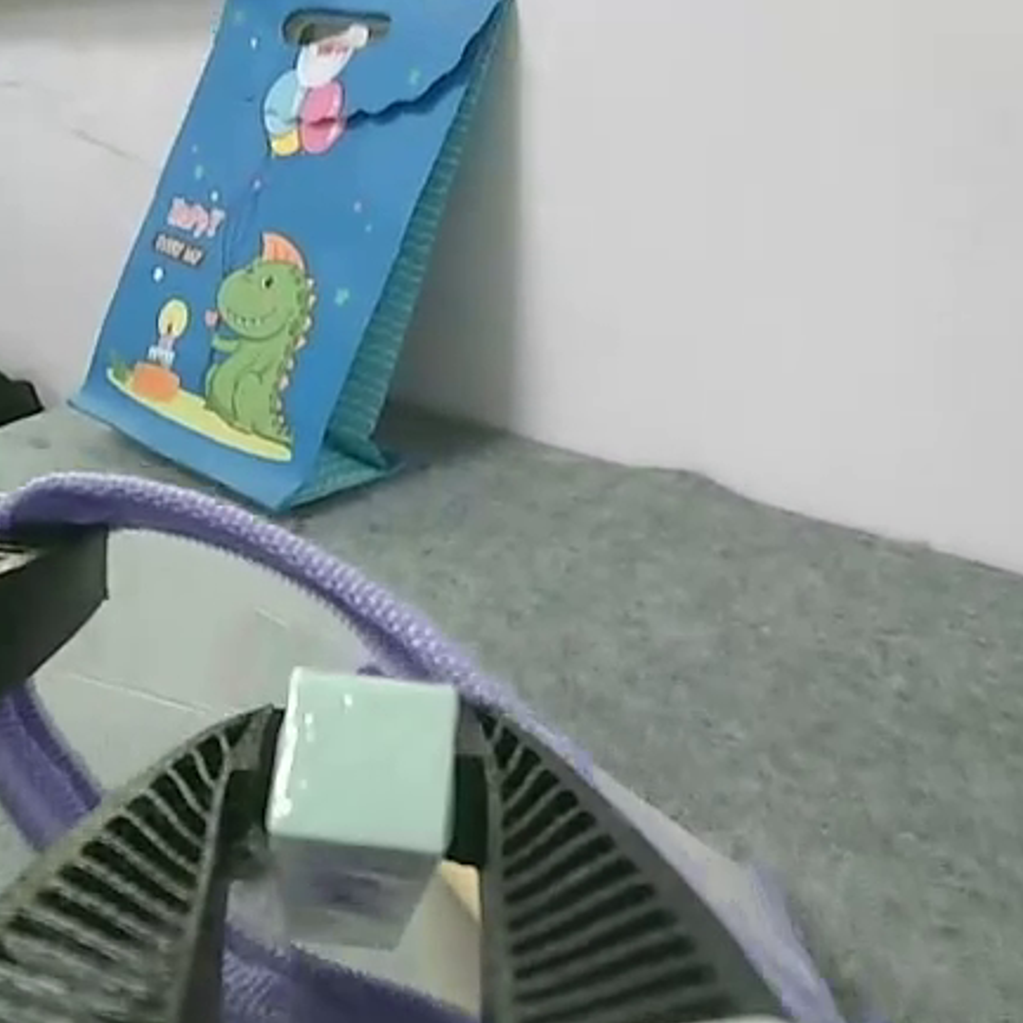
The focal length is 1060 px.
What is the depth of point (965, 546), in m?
0.446
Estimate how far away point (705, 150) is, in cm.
46.0
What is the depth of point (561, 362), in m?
0.556
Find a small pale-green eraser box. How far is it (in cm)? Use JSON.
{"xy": [362, 795], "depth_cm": 11.4}
